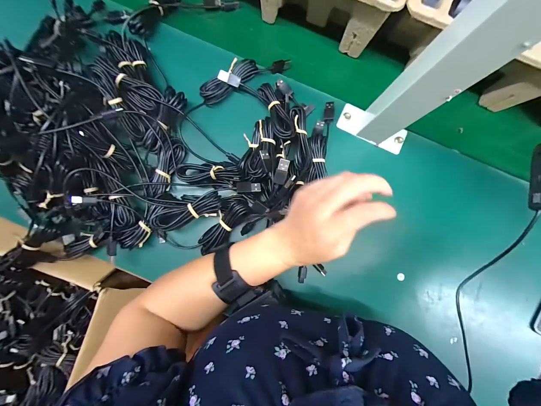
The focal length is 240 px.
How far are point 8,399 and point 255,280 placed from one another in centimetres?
56.7

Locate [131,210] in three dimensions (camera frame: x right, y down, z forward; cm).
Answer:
(-17.9, 1.0, 31.3)

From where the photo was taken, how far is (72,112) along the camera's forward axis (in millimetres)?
287

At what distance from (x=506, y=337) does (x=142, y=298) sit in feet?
1.580

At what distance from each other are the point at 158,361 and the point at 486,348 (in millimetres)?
420

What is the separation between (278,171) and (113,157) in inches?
8.34

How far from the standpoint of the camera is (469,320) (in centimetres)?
34.9

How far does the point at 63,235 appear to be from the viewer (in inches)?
12.48

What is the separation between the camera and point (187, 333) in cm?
31.1

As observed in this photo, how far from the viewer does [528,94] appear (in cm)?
32.3

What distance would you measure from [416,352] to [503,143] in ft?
1.200

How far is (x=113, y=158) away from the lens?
312 mm

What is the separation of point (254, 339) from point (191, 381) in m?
0.057

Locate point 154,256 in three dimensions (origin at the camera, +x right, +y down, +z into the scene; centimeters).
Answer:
(-16.1, 7.4, 33.9)

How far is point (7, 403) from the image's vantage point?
17.59 inches

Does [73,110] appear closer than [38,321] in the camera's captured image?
Yes

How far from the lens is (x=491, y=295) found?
38.0 centimetres

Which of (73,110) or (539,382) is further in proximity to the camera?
(73,110)

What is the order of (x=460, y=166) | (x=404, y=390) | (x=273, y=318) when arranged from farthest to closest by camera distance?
(x=460, y=166) → (x=273, y=318) → (x=404, y=390)

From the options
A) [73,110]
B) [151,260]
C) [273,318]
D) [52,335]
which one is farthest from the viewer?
[52,335]

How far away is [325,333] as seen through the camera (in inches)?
9.26

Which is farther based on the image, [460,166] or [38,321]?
[38,321]

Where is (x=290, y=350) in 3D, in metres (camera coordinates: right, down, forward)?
(0.017, 0.126, 0.208)
